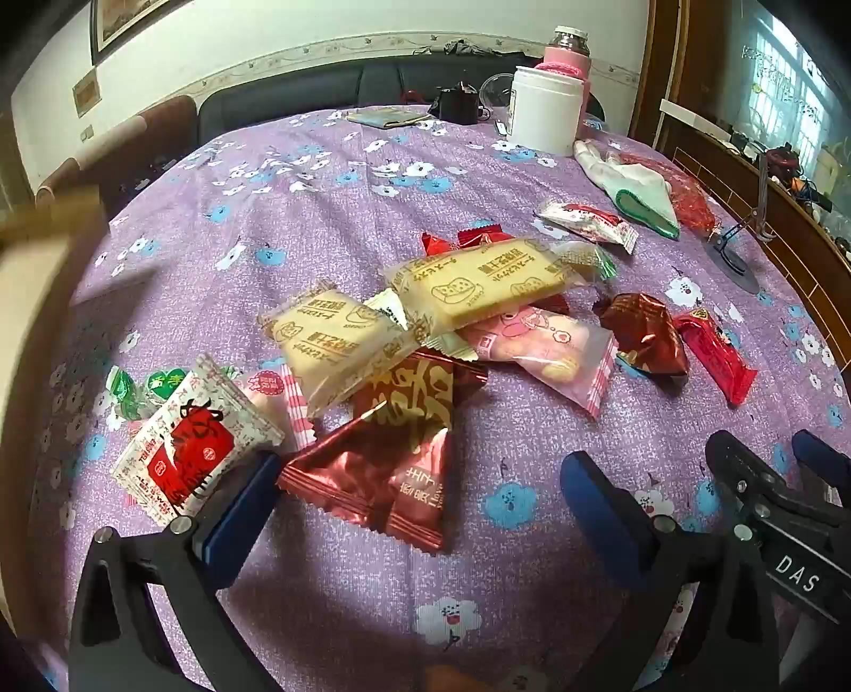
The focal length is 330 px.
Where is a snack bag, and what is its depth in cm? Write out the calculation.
Location: (335, 342)
Opposite edges: (289, 366), (381, 313)
Size in the image = √((381 - 289)² + (366 - 313)²) = 106 px
Real size ≈ 3.7 cm
Distance = focal length × real size / size in the image = 330 × 3.7 / 106 = 11.5 cm
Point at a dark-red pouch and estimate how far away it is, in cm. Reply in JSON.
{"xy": [698, 330], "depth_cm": 13.8}
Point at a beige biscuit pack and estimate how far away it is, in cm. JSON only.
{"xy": [447, 291], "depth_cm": 12.3}
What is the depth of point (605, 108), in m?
1.04
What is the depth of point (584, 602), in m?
0.08
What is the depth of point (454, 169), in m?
0.26
